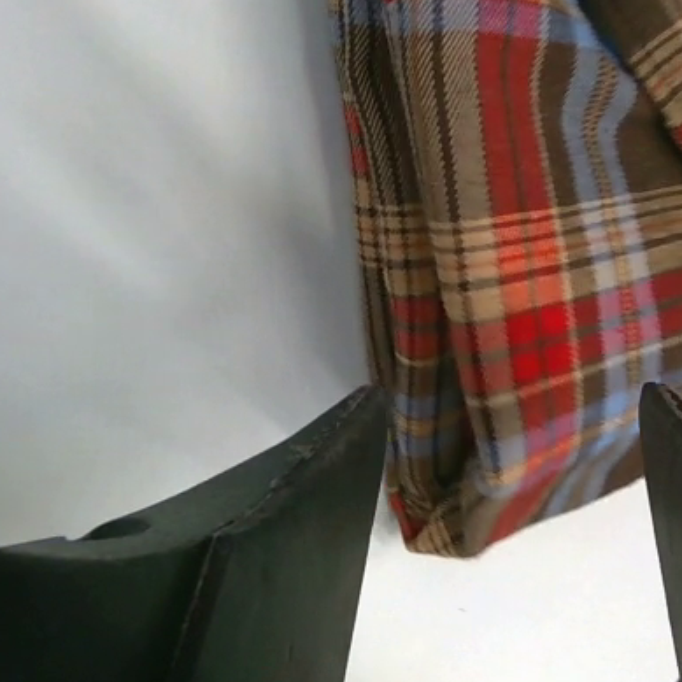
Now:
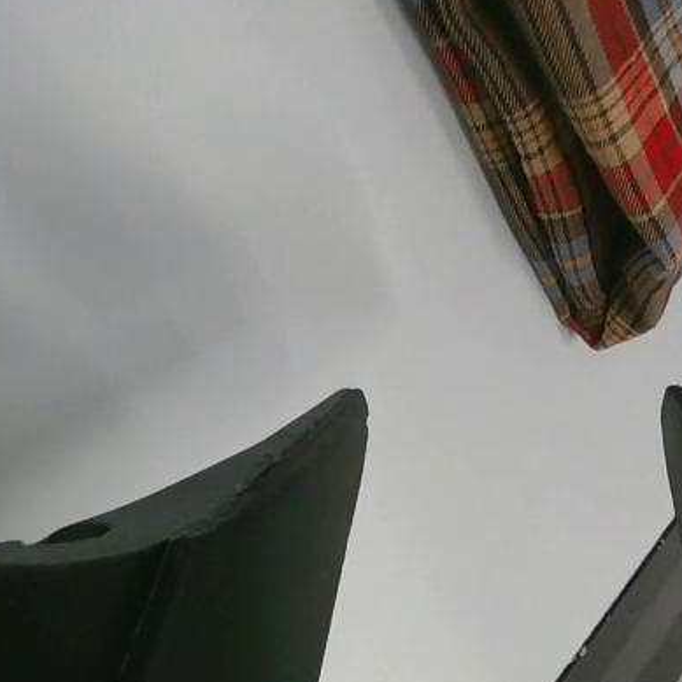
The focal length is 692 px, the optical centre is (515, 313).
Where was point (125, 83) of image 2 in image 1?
[280, 361]
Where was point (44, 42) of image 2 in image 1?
[223, 366]
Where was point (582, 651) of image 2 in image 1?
out of view
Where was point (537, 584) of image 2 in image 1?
out of view
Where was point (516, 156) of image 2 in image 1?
moved
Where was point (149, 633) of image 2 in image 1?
on the gripper
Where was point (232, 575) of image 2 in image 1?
on the gripper
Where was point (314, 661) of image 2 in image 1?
on the gripper
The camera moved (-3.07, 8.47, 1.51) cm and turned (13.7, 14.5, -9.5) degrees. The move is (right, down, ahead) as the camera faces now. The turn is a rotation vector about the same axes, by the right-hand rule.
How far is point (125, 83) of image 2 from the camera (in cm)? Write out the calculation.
In image 1: (280, 361)
Lens distortion: small
Corrected for the turn = (280, 361) rotated by (-13.7, -14.5, 9.5) degrees = (24, 488)
Shift in y = 488 − 83 = 405 px
Pixels from centre = 488 − 313 = 175 px
Depth = (focal length × move down − pixels from centre × move ahead) ÷ shift = (692 × 8.47 − 175 × 1.51) ÷ 405 = (5861.24 − 264.25) ÷ 405 = 5596.99 ÷ 405 = 13.8 cm
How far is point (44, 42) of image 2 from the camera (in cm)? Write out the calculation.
In image 1: (223, 366)
Lens distortion: small
Corrected for the turn = (223, 366) rotated by (-13.7, -14.5, 9.5) degrees = (-55, 485)
Shift in y = 485 − 42 = 443 px
Pixels from centre = 485 − 313 = 172 px
Depth = (focal length × move down − pixels from centre × move ahead) ÷ shift = (692 × 8.47 − 172 × 1.51) ÷ 443 = (5861.24 − 259.72) ÷ 443 = 5601.52 ÷ 443 = 12.6 cm
